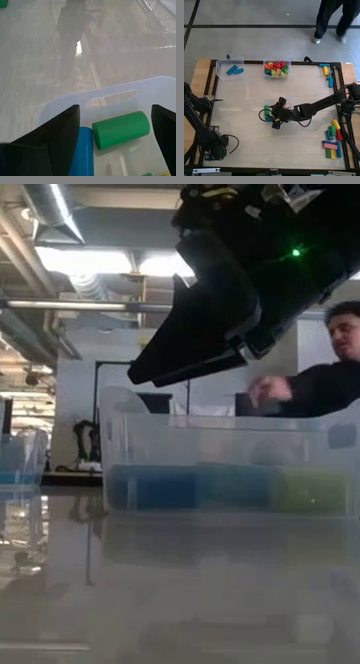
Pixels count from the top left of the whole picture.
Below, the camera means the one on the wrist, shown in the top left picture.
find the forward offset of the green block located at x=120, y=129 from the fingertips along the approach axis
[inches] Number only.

1.9

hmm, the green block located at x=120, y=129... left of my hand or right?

right

